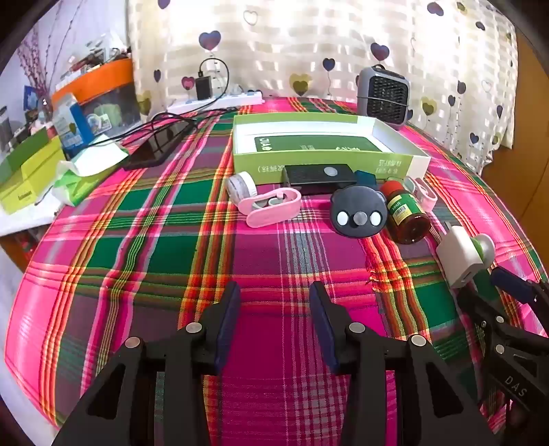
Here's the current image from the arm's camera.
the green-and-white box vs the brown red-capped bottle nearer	the brown red-capped bottle
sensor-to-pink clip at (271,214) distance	16.0 centimeters
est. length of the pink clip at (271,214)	4.4 centimeters
